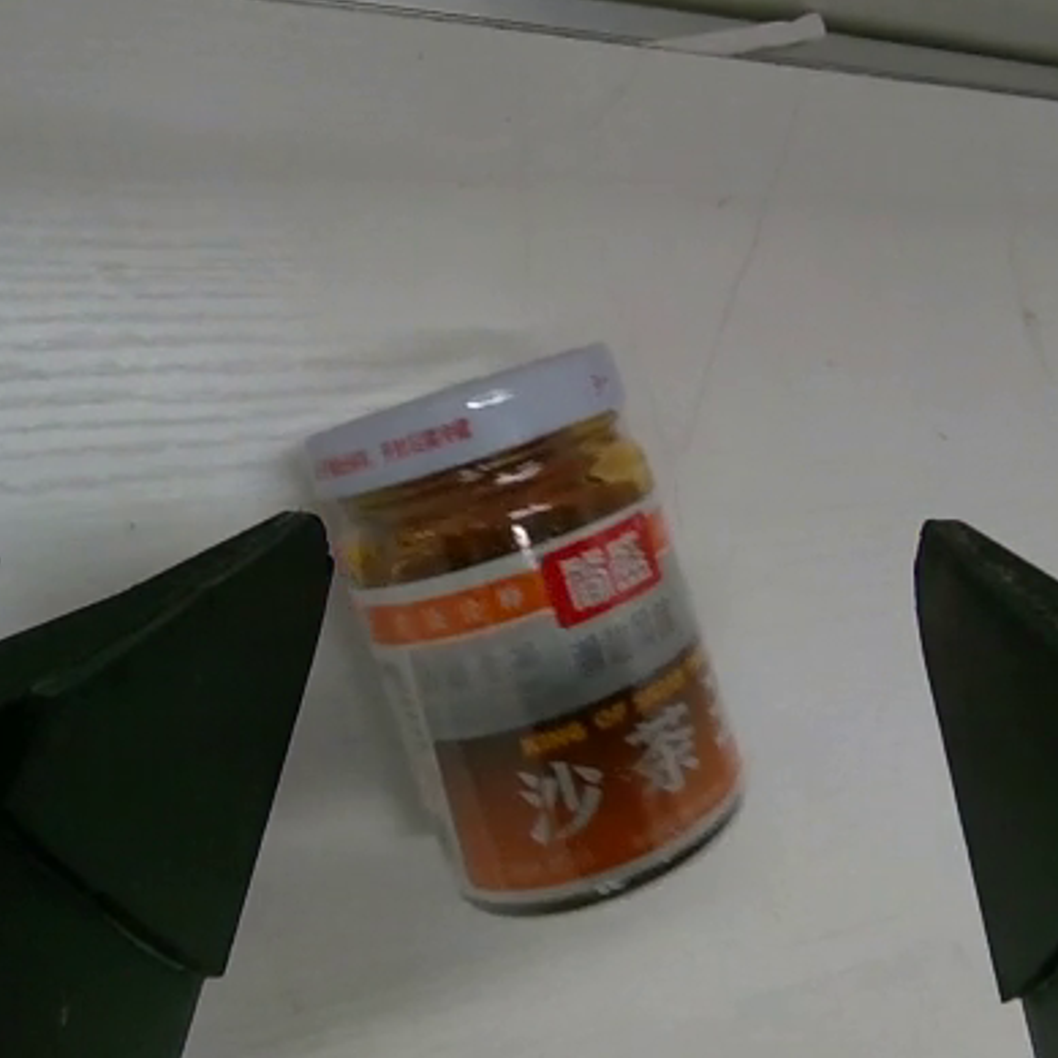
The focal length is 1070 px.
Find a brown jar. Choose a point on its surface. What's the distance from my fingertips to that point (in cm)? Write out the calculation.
Where the fingertips would meet: at (615, 541), depth ≈ 14.9 cm
Brown jar: at (501, 545), depth ≈ 17.0 cm
Forward = object depth - fingertip depth = 17.0 - 14.9 = 2.1 cm
Right of the fingertips ≈ -1.9 cm
Down from the fingertips ≈ 0.3 cm
Straight-line distance = √(forward² + right² + down²) = √(2.1² + (-1.9)² + 0.3²) = 2.8 cm
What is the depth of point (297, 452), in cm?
22.4
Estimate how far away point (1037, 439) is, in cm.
31.4
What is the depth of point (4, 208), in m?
0.203
